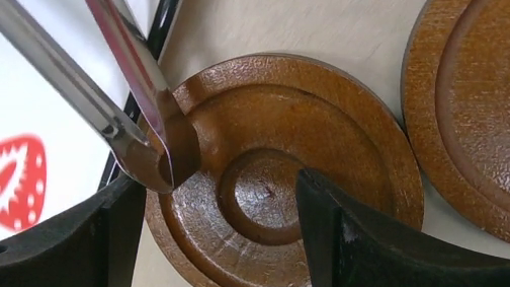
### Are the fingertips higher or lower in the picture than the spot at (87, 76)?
lower

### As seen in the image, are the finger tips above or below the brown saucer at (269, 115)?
below

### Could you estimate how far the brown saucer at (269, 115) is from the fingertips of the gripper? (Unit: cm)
approx 3.0 centimeters

